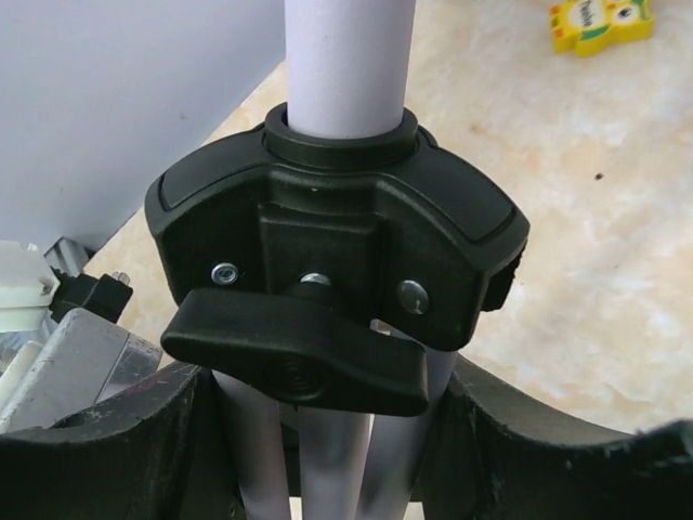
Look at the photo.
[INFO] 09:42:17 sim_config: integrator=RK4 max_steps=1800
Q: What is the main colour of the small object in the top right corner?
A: The small object in the top right corner is mainly yellow.
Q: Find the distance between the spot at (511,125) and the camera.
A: Roughly 0.387m from the viewpoint.
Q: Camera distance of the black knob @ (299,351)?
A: It's roughly 0.068m from the lens.
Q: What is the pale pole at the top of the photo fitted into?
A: The pale pole is fitted into a black plastic collar.
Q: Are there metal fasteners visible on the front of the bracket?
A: Yes, there are.
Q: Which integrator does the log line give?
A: The log line gives RK4 as the integrator.
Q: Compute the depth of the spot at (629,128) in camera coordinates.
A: It's about 0.348m away.
